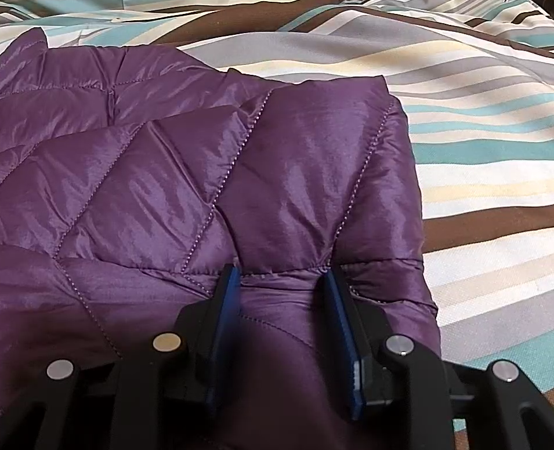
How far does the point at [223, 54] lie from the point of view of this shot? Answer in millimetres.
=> approximately 244 mm
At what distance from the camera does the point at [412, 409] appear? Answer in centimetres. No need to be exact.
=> approximately 6 cm
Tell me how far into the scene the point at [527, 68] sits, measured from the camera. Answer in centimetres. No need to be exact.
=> approximately 25 cm
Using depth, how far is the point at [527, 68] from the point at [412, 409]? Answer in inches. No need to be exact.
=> approximately 13 in
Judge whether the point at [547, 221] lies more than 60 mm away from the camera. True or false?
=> true
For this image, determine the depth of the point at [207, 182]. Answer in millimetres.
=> approximately 129 mm
